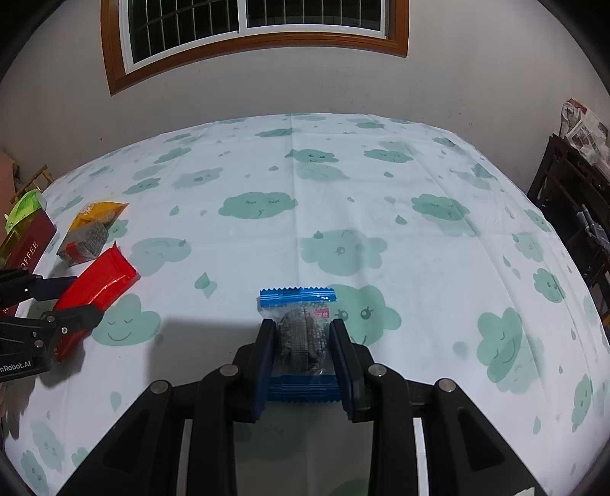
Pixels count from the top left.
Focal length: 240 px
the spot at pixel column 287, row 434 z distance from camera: 9.3 centimeters
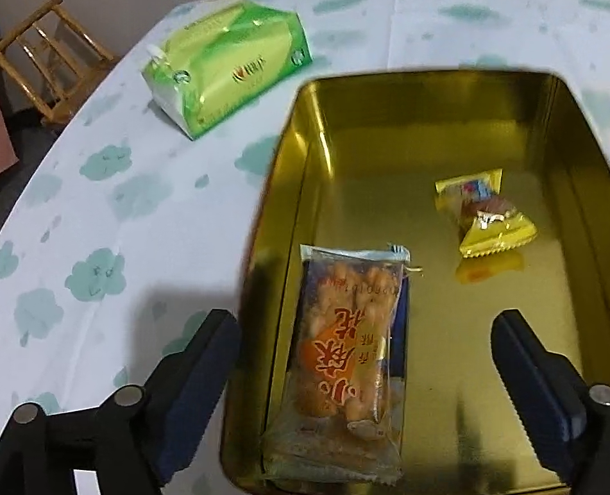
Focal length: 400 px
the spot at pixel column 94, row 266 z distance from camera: 27.0 centimeters
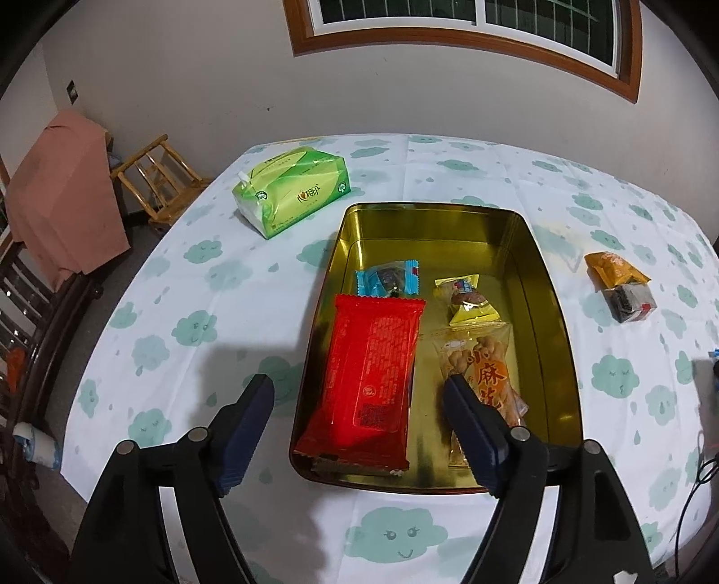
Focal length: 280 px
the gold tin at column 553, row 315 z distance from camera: 17.0 centimeters
